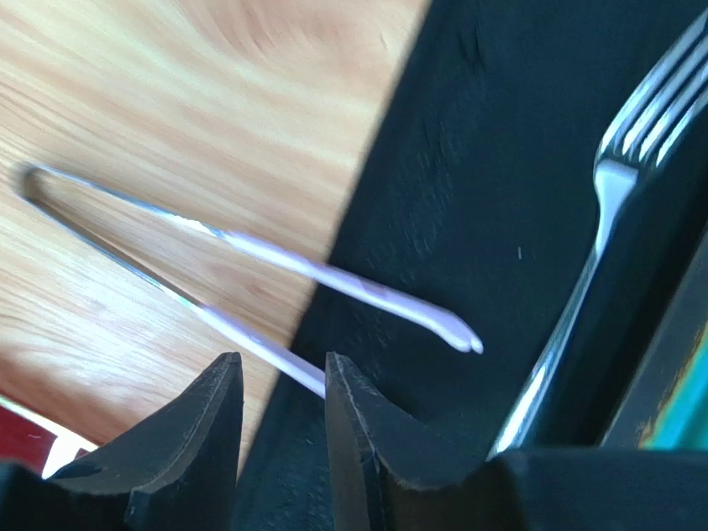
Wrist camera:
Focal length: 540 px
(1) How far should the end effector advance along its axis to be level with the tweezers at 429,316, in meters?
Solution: around 0.047m
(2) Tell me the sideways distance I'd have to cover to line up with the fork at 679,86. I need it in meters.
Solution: 0.146m right
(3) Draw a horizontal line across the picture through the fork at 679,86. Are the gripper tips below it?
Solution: yes
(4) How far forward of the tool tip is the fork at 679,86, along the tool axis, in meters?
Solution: around 0.104m
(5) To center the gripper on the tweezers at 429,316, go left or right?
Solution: right
